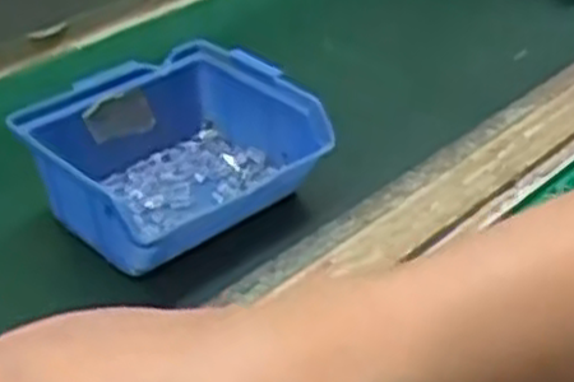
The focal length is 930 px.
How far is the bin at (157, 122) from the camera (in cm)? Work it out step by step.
Edges: (60, 223), (312, 93)
Real span ≈ 12.0 cm
Span in the image = √((312 − 60)² + (223 − 93)²) = 284 px
Depth = focal length × real span ÷ span in the image = 930 × 12.0 ÷ 284 = 39.3 cm
